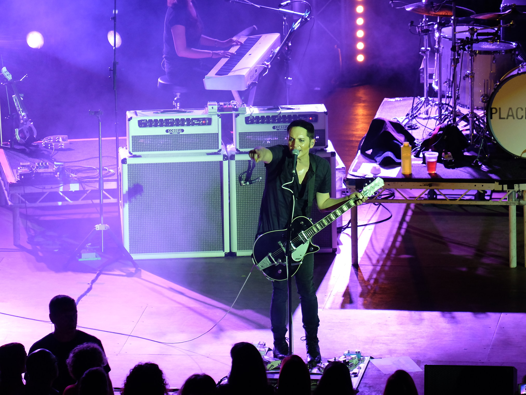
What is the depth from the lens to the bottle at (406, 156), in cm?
3669.6
